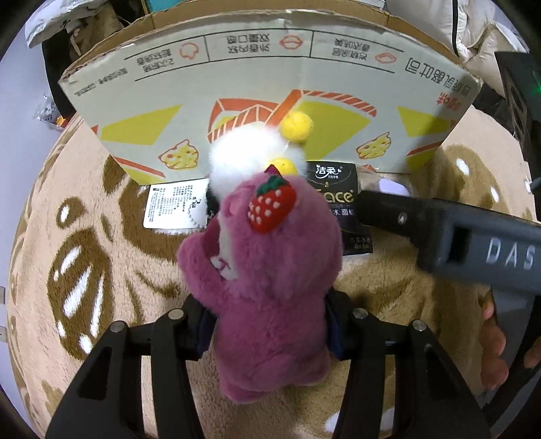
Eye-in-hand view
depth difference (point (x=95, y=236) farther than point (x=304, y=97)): 1.8 inches
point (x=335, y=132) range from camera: 4.3 inches
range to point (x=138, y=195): 5.8 inches
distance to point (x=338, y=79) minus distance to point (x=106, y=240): -2.3 inches
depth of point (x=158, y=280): 4.9 inches
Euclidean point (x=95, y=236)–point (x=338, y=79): 8.0 inches
